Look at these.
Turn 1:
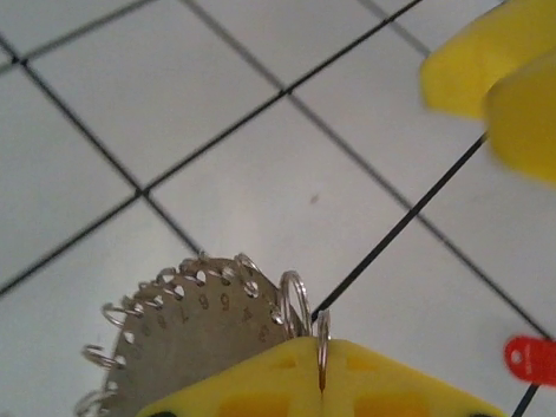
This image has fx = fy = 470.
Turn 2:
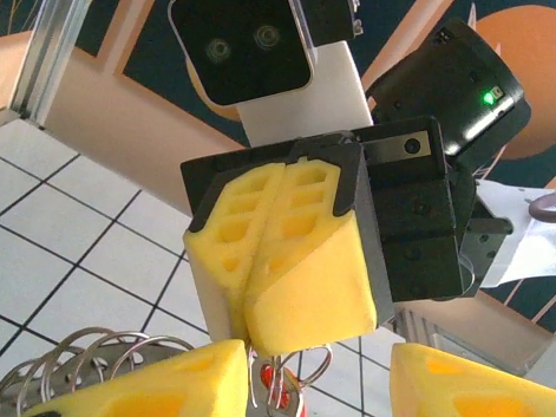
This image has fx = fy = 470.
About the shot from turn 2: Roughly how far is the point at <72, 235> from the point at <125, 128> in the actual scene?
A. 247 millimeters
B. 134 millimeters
A.

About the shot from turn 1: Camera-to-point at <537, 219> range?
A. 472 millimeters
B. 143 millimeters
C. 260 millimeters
C.

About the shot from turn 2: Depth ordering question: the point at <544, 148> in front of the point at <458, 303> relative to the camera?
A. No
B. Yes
B.

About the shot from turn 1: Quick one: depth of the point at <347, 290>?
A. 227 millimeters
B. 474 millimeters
A.

